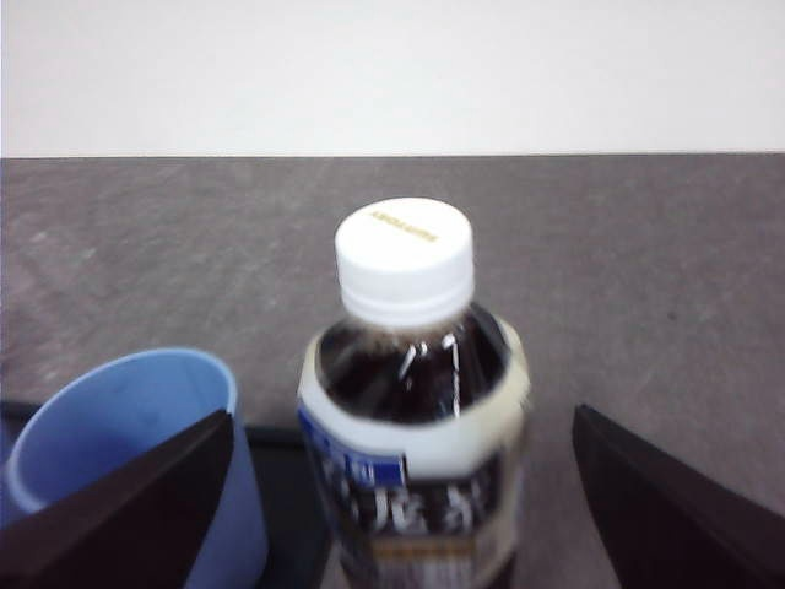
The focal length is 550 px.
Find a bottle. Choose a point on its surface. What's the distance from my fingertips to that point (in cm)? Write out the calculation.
Where the fingertips would meet: pixel (406, 425), depth: about 12.3 cm
Bottle: pixel (412, 395), depth: about 12.3 cm
Forward = object depth - fingertip depth = 12.3 - 12.3 = 0.0 cm
Right of the fingertips: about 0.1 cm
Down from the fingertips: about -0.7 cm
Total distance = sqrt(forward^2 + right^2 + down^2) = sqrt(0.0^2 + 0.1^2 + (-0.7)^2) = 0.7 cm
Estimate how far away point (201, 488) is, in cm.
10.6
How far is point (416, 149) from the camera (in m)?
0.656
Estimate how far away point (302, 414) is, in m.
0.138
